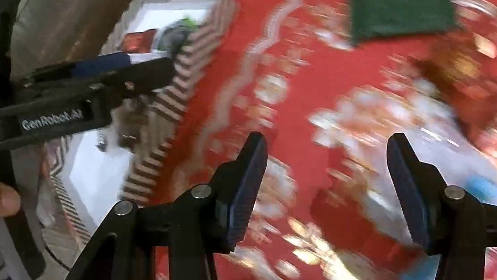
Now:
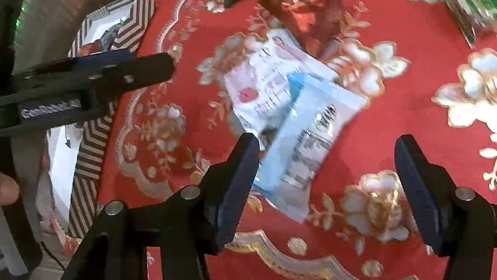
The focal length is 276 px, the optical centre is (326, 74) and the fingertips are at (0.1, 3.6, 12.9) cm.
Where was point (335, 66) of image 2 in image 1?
[496, 161]
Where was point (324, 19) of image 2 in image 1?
[496, 109]
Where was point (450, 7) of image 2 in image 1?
out of view
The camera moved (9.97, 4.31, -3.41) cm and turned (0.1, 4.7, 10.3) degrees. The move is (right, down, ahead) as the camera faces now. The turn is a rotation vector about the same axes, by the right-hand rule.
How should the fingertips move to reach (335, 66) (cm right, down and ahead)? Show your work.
Match in image 1: (496, 161)
Lens distortion: too large to triangulate
Depth ≈ 19.3 cm
Right of the camera = (x - centre x) * depth / focal length = (335 - 326) * 19.3 / 276 = 0.6 cm
Down from the camera = (y - centre y) * depth / focal length = (66 - 74) * 19.3 / 276 = -0.6 cm
Offset = (right, down, depth) - fingertips = (0.6, -0.6, 19.3) - (0.1, 3.6, 12.9) = (0.5, -4.2, 6.4) cm
Is that point where the fingertips would close? no
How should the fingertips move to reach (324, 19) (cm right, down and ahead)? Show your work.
Match in image 1: (496, 109)
Lens distortion: too large to triangulate
Depth ≈ 19.2 cm
Right of the camera = (x - centre x) * depth / focal length = (324 - 326) * 19.2 / 276 = -0.1 cm
Down from the camera = (y - centre y) * depth / focal length = (19 - 74) * 19.2 / 276 = -3.8 cm
Offset = (right, down, depth) - fingertips = (-0.1, -3.8, 19.2) - (0.1, 3.6, 12.9) = (-0.2, -7.4, 6.3) cm
Is that point where the fingertips would close? no
